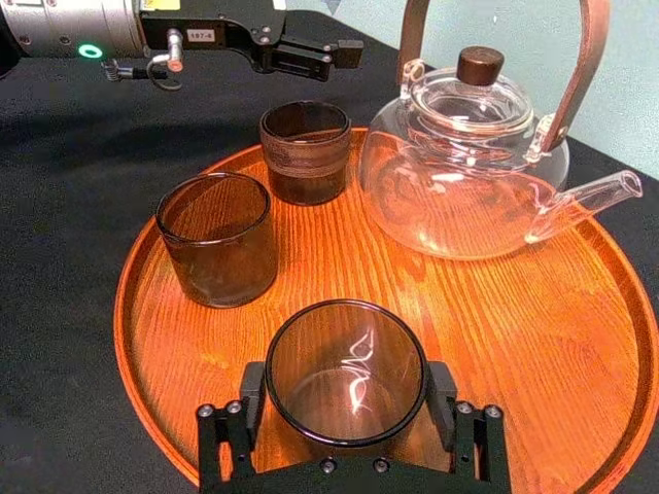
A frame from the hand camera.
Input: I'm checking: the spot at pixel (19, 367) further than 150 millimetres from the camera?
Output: Yes.
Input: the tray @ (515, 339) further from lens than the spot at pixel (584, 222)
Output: No.
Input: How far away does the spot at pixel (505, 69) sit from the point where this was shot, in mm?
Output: 472 millimetres.
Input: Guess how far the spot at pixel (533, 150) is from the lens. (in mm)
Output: 236 millimetres.
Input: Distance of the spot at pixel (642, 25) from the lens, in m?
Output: 0.344 metres.
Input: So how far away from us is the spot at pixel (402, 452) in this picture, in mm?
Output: 190 millimetres.
